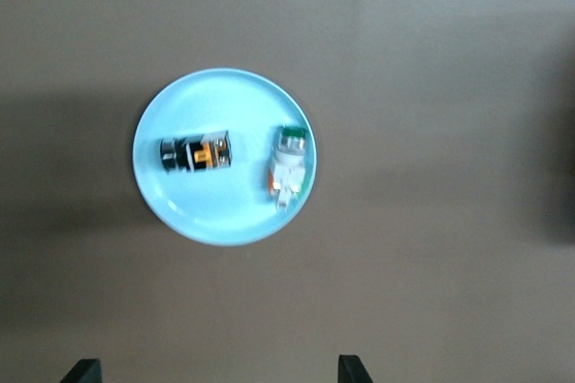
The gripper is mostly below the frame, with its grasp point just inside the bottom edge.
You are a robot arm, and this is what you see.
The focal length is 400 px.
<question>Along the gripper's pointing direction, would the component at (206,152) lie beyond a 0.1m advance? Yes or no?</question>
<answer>yes</answer>
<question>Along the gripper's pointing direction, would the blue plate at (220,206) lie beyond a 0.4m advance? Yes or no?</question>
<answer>no</answer>
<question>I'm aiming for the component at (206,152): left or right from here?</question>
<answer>left</answer>
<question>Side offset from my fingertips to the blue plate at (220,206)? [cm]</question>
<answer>left 2.1cm</answer>
